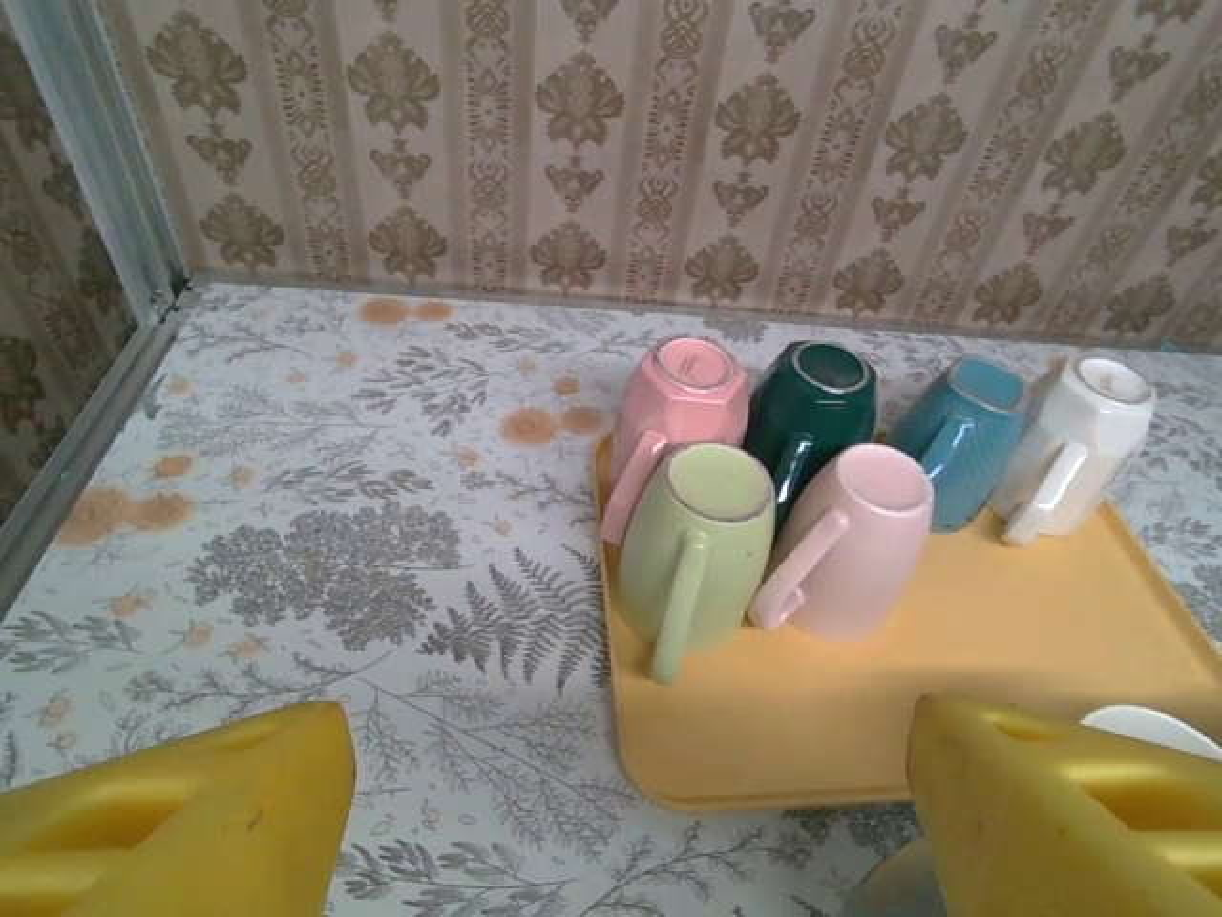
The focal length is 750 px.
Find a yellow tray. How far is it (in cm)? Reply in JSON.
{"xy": [783, 717], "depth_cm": 40.7}
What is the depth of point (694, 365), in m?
0.435
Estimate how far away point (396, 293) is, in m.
0.655
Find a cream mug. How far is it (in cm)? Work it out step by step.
Position in the image: (1093, 405)
Opposite edges: (1043, 533), (1109, 360)
Size in the image = √((1109 − 1043)² + (533 − 360)²) = 185 px
Physical size ≈ 12.4 cm
Depth = focal length × physical size / size in the image = 750 × 12.4 / 185 = 50.3 cm
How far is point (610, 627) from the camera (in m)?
0.425
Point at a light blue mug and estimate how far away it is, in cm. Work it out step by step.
Position in the image: (961, 428)
Opposite edges: (917, 402), (1001, 474)
Size in the image = √((1001 − 917)² + (474 − 402)²) = 111 px
Physical size ≈ 7.2 cm
Depth = focal length × physical size / size in the image = 750 × 7.2 / 111 = 48.6 cm
